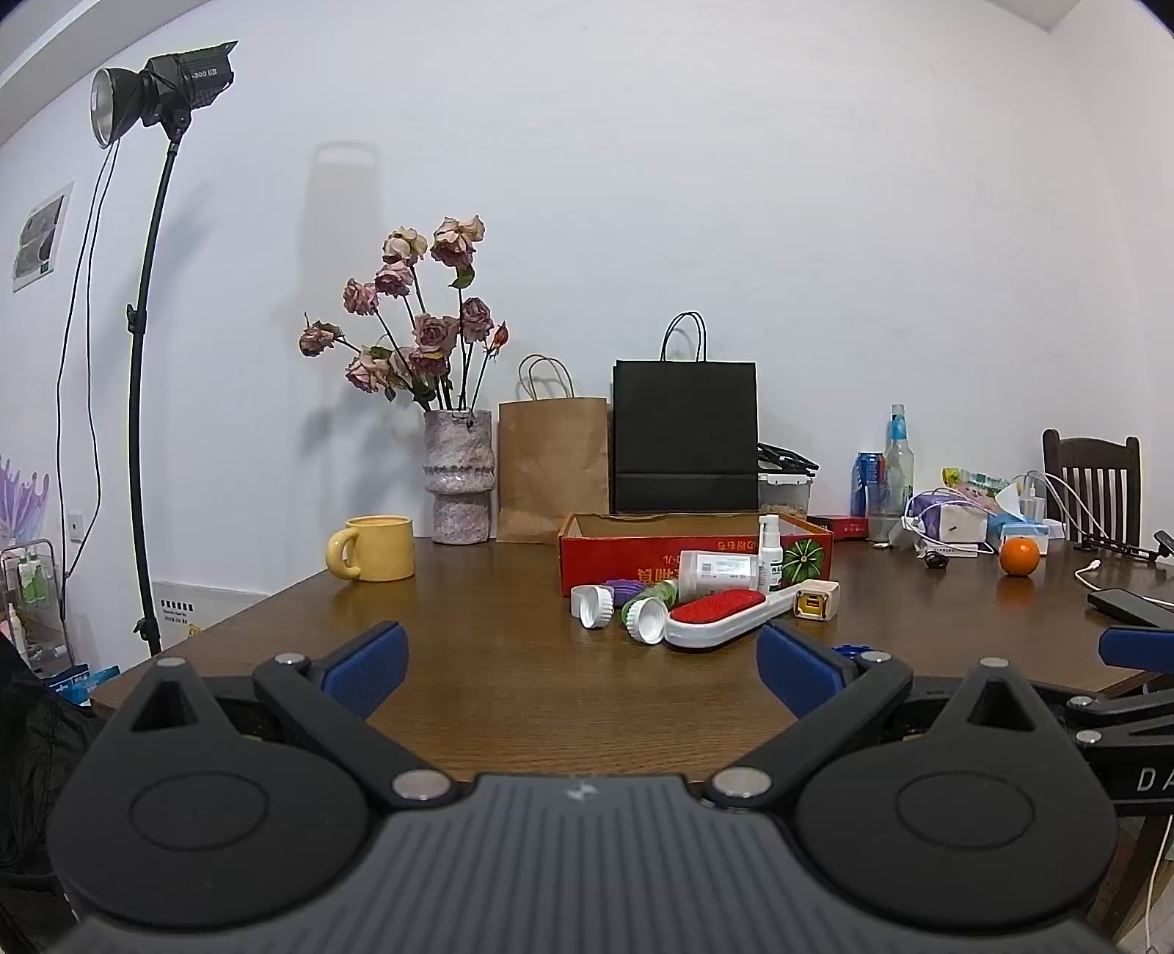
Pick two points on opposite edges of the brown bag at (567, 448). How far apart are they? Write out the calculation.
Physical span ≈ 20.6 cm
Endpoints: (498, 448), (607, 449)
Span in the image = sqrt((607 - 498)^2 + (449 - 448)^2) = 109 px
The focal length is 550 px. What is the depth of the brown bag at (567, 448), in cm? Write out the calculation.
Depth = focal length * physical span / span in the image = 550 * 20.6 / 109 = 103.9 cm
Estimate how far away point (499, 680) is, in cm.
39.5
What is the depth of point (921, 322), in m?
1.001
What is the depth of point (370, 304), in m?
0.868
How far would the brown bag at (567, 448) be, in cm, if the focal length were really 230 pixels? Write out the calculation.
Depth = focal length * physical span / span in the image = 230 * 20.6 / 109 = 43.5 cm
